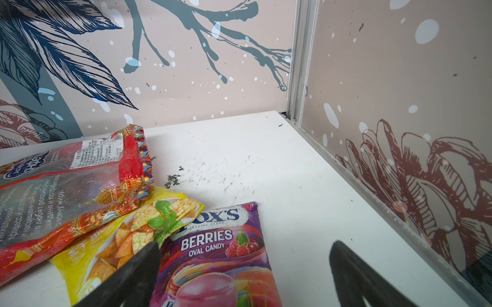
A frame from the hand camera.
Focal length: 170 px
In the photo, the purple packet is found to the left of the gripper.
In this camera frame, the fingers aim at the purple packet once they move down.
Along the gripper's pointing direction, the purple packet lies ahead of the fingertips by 0.046 m.
